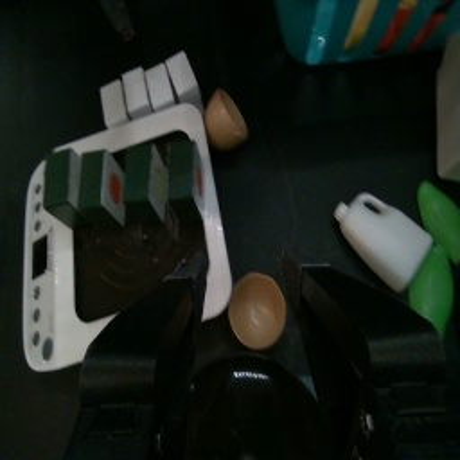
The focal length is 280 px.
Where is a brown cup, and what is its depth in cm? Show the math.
Position in the image: (256, 309)
Endpoints: (229, 310), (286, 310)
Span in the image = 286 − 229 = 57 px
Actual span ≈ 4.4 cm
Distance from the camera = focal length × actual span ÷ span in the image = 280 × 4.4 ÷ 57 = 21.6 cm
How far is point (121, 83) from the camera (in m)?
0.28
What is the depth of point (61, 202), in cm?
21.6
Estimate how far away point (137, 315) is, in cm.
8.8
